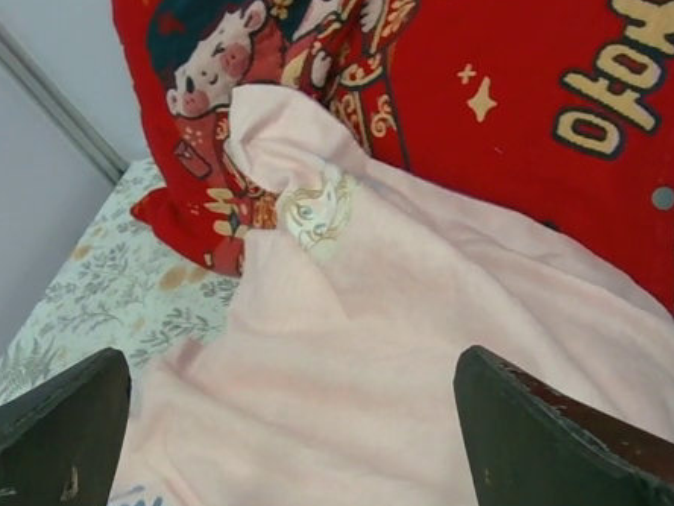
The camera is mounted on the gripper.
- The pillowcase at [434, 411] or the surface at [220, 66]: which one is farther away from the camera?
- the surface at [220, 66]
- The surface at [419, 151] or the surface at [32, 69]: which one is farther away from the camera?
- the surface at [32, 69]
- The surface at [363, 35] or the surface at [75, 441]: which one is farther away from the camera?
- the surface at [363, 35]
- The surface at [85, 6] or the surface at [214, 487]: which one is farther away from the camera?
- the surface at [85, 6]
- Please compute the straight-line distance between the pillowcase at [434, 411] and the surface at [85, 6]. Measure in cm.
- roughly 69.5 cm
